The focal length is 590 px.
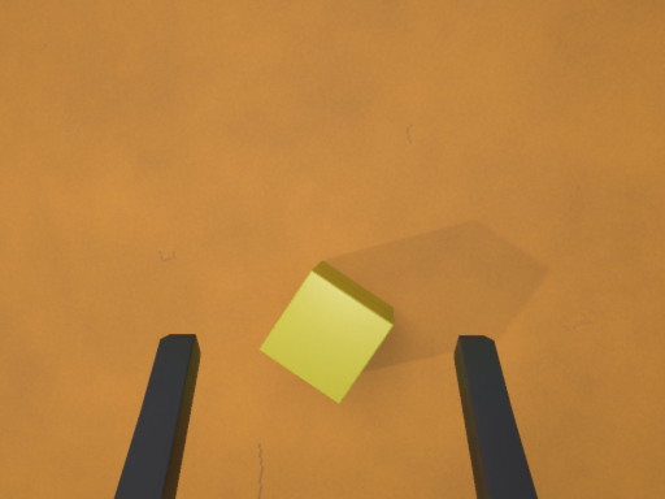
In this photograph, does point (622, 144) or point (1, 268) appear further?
point (1, 268)

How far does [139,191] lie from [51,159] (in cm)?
3.1

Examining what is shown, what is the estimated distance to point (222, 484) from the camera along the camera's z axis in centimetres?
19.6

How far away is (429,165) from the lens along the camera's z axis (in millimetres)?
181

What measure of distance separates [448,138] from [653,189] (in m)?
0.062

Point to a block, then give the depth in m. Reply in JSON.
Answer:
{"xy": [329, 332], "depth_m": 0.161}

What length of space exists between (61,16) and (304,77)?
3.16 inches

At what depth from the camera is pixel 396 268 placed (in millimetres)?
185

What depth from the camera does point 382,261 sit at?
0.606 ft

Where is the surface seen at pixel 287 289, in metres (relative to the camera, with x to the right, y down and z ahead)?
(-0.014, 0.013, 0.188)

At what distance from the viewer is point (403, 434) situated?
0.189 metres

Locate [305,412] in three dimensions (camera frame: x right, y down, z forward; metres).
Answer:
(-0.009, 0.052, 0.191)

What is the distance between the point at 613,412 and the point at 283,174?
125mm

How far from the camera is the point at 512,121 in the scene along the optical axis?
0.178m

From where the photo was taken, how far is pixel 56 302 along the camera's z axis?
0.644 feet

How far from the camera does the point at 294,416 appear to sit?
0.192 m
